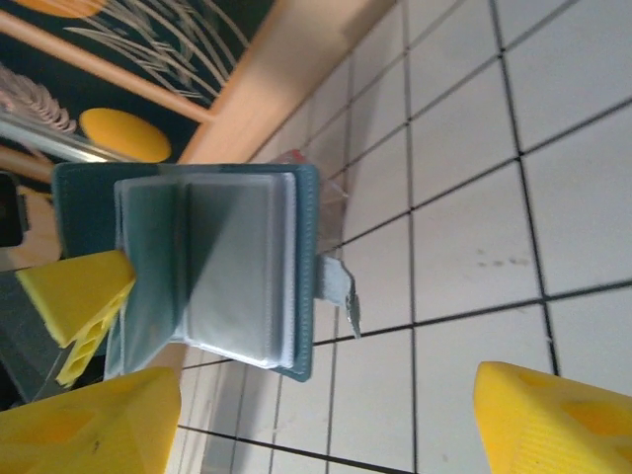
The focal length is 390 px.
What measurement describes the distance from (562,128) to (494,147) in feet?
0.156

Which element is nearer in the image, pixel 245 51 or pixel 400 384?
pixel 400 384

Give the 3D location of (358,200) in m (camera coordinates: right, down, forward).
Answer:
(0.046, -0.042, 0.414)

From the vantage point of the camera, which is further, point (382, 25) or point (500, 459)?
point (382, 25)

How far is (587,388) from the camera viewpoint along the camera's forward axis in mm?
73

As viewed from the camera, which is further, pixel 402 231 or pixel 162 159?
pixel 162 159

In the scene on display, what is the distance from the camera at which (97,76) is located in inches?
26.97

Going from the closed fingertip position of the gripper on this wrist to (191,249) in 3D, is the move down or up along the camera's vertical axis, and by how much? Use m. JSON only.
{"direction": "up", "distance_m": 0.030}

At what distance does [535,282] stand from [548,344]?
36mm

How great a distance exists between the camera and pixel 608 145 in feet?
0.704

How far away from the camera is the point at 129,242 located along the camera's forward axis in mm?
170

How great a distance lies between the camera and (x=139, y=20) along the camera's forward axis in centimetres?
57.7

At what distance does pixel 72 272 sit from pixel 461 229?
243 millimetres

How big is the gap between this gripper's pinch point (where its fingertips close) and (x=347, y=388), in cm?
26.3

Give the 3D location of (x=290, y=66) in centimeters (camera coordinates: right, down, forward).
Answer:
(-4.0, -28.0, 62.3)

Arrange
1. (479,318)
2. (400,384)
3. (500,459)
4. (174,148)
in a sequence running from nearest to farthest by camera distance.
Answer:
(500,459)
(479,318)
(400,384)
(174,148)

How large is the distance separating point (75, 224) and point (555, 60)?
30.6 centimetres

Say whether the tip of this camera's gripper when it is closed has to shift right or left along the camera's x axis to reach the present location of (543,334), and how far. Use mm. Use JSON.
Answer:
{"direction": "right", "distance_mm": 124}

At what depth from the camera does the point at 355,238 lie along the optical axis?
0.396 m

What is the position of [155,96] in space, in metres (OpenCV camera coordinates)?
(-0.295, -0.267, 0.714)

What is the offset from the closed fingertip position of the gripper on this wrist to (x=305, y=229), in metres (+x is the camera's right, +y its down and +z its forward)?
(-0.007, -0.040, 0.097)

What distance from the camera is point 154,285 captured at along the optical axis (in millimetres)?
191

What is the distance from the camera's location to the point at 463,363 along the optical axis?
250 mm

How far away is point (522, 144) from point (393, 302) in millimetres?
151

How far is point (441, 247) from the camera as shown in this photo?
296 mm

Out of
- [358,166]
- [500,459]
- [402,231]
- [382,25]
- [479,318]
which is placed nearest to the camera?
[500,459]

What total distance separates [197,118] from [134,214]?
64.8 cm
